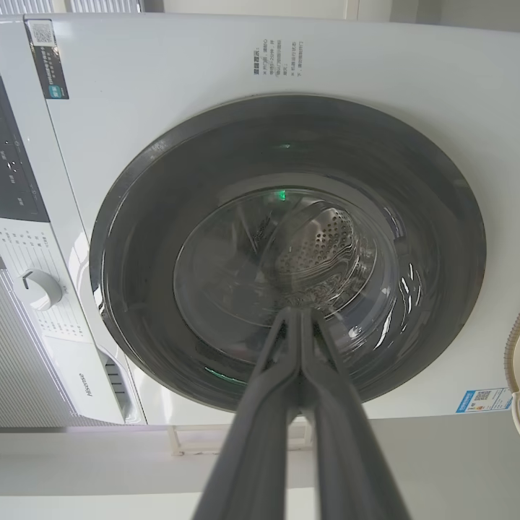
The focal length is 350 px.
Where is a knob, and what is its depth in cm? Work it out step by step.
Position in the image: (39, 289)
Edges: (23, 274), (53, 305)
Span in the image = √((53 − 23)² + (305 − 274)²) = 43 px
Actual span ≈ 5.0 cm
Distance from the camera = focal length × actual span ÷ span in the image = 350 × 5.0 ÷ 43 = 40.7 cm
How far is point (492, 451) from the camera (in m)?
0.708
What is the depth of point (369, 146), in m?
0.323
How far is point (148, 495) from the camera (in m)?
1.471
